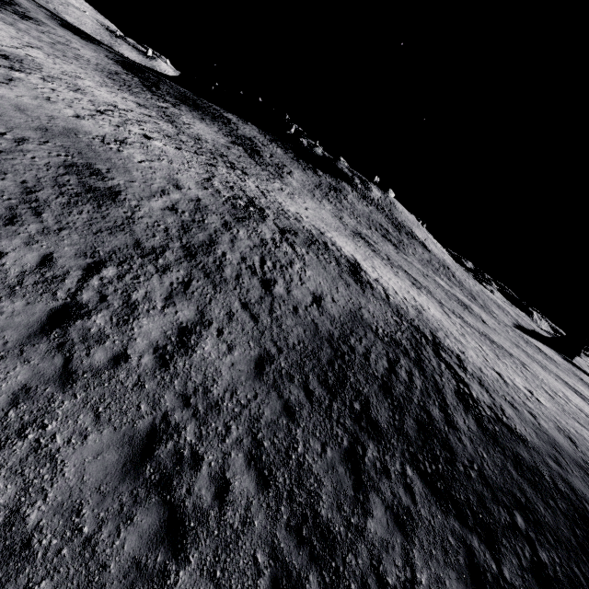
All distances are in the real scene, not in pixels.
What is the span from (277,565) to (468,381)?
15.0m

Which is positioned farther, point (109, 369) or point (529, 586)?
point (529, 586)

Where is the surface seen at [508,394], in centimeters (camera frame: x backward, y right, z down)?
(-1827, 1327, 619)

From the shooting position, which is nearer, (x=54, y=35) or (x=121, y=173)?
(x=121, y=173)

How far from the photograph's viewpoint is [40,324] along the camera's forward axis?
736 cm

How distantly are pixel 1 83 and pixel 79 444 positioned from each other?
19881 mm

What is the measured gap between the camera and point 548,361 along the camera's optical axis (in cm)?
5100

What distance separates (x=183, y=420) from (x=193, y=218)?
11106 mm

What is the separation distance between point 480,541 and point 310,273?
43.7ft

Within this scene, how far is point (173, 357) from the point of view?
28.1 feet

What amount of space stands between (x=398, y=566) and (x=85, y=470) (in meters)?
7.45

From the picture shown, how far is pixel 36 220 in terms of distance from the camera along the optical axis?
968cm

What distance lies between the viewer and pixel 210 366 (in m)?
8.98

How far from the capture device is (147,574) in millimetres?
5117

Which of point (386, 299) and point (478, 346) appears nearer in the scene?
point (386, 299)

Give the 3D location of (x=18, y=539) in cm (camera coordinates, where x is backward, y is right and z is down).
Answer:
(-472, -442, 393)

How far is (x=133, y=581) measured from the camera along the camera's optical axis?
196 inches

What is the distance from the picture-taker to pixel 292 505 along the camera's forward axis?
23.2ft

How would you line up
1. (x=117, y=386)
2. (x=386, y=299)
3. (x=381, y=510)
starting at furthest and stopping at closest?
(x=386, y=299)
(x=381, y=510)
(x=117, y=386)

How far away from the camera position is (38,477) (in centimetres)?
535

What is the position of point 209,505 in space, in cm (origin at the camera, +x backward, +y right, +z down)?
(-630, -182, 452)

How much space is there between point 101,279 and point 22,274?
6.05 feet

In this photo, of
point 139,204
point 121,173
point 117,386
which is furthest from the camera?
point 121,173
